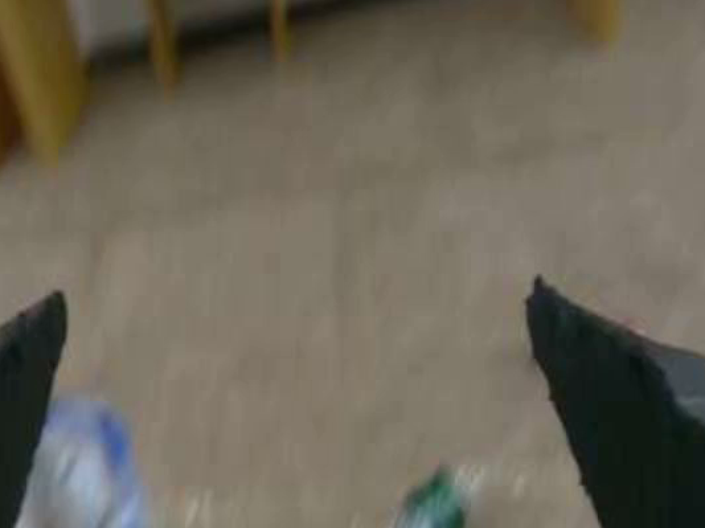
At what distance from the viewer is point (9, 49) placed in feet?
4.937

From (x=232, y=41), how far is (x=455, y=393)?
1.320 metres

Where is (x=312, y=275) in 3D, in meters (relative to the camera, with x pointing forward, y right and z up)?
(1.174, -0.075, -0.016)

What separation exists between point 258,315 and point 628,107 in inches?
31.90

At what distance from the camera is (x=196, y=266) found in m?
1.239

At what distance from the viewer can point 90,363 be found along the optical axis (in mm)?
1086

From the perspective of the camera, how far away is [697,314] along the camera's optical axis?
100.7cm

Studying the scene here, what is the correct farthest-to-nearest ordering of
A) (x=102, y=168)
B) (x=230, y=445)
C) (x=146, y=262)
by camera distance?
(x=102, y=168), (x=146, y=262), (x=230, y=445)

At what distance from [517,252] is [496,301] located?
0.110m

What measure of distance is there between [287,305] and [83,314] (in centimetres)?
40.4

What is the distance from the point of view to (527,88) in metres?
1.514

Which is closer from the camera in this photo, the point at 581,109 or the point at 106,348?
the point at 106,348

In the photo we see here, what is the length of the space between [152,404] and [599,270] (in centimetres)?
72.8

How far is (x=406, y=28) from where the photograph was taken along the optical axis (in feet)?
5.982

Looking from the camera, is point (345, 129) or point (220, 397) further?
point (345, 129)

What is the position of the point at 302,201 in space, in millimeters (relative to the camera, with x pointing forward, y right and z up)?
(1338, -107, 96)

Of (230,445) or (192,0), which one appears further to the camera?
(192,0)

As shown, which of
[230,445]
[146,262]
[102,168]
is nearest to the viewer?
[230,445]

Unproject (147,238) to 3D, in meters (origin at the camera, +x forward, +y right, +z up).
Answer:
(1.328, -0.434, 0.042)

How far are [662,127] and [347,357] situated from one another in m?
0.725

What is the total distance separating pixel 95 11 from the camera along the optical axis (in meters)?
1.911

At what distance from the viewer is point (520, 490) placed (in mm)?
837

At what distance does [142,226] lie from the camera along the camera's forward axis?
136.4 centimetres
